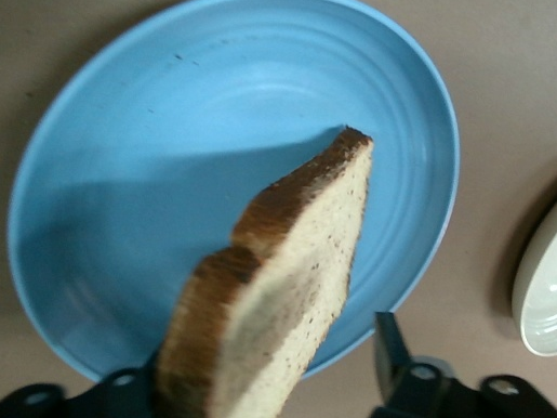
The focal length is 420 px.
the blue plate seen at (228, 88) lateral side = left
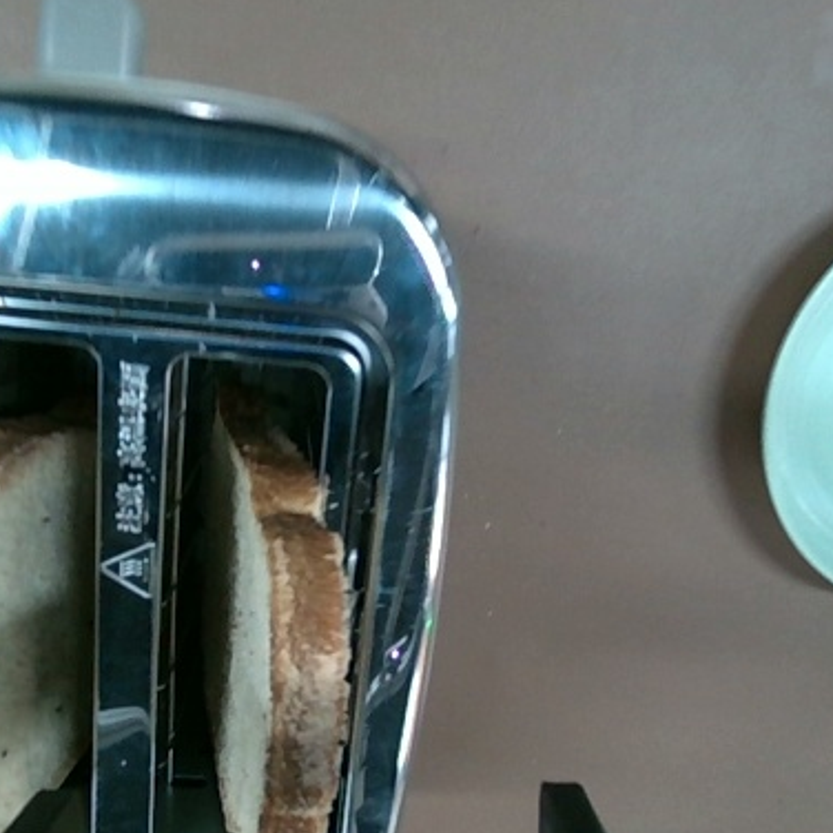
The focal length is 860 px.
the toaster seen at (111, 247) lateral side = left
